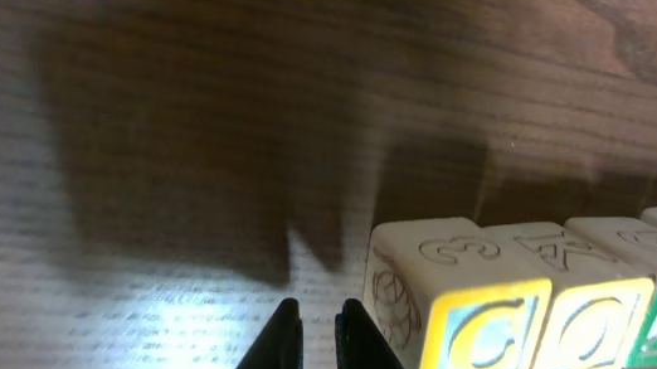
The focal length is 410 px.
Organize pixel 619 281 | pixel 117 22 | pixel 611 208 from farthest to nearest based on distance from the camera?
pixel 611 208, pixel 619 281, pixel 117 22

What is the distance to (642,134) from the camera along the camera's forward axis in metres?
0.123

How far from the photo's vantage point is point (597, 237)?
0.378ft

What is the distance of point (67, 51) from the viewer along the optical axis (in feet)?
0.235

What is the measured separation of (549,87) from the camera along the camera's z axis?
0.350ft

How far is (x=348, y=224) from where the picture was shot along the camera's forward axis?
4.06 inches

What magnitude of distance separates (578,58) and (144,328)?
0.420 feet

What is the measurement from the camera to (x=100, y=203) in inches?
3.27

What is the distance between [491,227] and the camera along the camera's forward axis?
117mm

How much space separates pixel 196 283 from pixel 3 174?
0.148ft

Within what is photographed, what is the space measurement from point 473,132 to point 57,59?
0.304 feet

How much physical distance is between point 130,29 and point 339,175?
2.08 inches

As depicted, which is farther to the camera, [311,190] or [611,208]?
[611,208]

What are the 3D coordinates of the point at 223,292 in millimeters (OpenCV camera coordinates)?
(-26, 26, 99)

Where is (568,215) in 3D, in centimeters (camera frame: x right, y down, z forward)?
(7.3, 1.0, 12.6)

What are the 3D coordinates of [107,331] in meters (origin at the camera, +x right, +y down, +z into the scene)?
(-0.052, 0.034, 0.094)

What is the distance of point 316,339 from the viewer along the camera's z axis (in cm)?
11.3

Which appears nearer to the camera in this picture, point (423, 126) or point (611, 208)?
point (423, 126)

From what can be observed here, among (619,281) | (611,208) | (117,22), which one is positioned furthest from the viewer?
(611,208)

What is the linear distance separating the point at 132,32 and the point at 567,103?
10.7 centimetres

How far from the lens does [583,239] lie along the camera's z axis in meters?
0.120

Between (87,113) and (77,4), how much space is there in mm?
20

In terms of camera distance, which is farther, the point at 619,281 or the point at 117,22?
the point at 619,281
